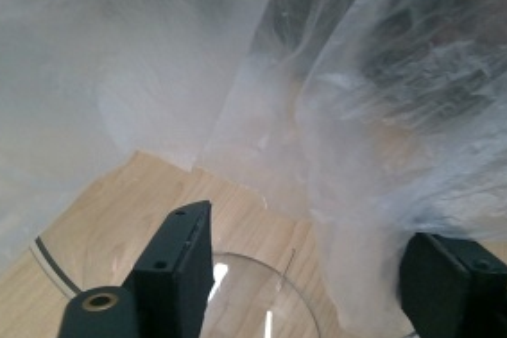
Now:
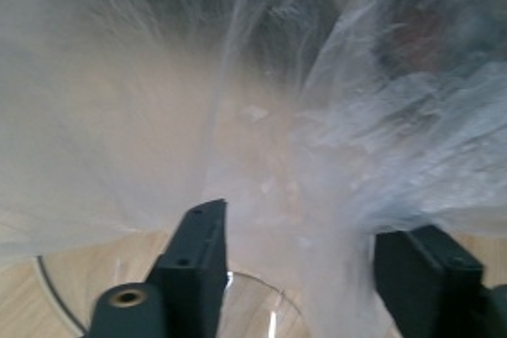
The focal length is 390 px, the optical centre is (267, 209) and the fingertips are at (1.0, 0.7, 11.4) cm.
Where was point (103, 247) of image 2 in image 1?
[100, 225]
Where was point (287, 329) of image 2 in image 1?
[289, 313]
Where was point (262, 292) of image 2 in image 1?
[263, 274]
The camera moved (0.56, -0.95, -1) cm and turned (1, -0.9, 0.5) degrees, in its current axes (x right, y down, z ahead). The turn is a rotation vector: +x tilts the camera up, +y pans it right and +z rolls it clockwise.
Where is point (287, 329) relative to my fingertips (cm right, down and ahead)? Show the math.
Same point in image 1: (289, 313)
Lens distortion: small
Corrected for the turn = (289, 313) rotated by (-1, 0.9, -0.5) degrees = (296, 320)
Disparity in x = 296 - 287 = 9 px, too small to triangulate
Depth ≈ 29.3 cm
Right of the camera = (x - centre x) × depth / focal length = (287 - 267) × 29.3 / 390 = 1.5 cm
Down from the camera = (y - centre y) × depth / focal length = (329 - 209) × 29.3 / 390 = 9.0 cm
From the fingertips = (right, down, depth) - fingertips = (1.5, 9.0, 29.3) - (1.0, 0.7, 11.4) = (0.5, 8.3, 17.9) cm
Between the fingers? no
